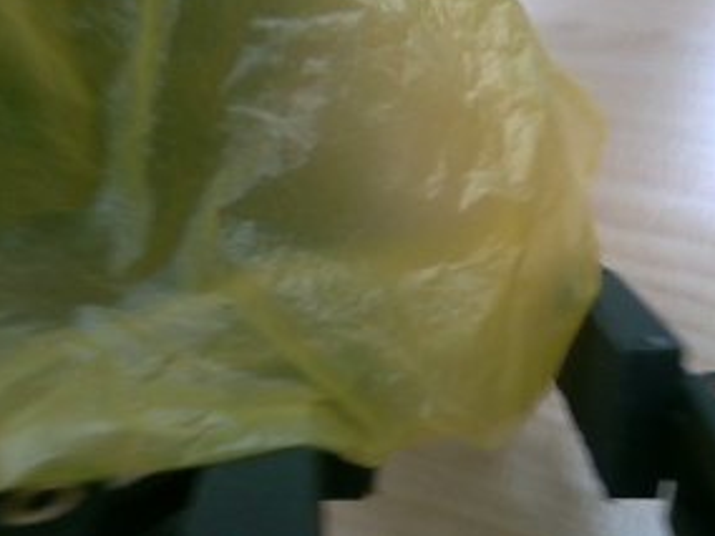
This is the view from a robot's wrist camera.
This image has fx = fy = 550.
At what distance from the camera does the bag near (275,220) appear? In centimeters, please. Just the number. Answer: 7
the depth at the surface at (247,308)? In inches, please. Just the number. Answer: 3
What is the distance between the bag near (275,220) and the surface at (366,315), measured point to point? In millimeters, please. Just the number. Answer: 17
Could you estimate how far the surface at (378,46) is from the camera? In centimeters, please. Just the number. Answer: 7
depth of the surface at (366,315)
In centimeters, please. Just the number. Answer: 7
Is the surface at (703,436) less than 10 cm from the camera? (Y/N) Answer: Y
